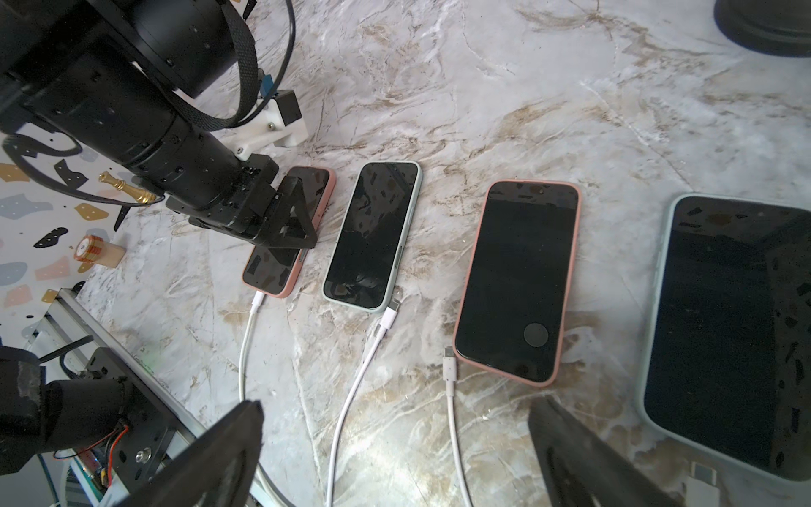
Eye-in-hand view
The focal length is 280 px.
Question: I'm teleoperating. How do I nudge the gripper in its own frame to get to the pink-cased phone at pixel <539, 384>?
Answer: right: 9.4 centimetres, down: 7.4 centimetres, forward: 7.4 centimetres

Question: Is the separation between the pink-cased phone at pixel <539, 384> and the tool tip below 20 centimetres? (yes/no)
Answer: yes

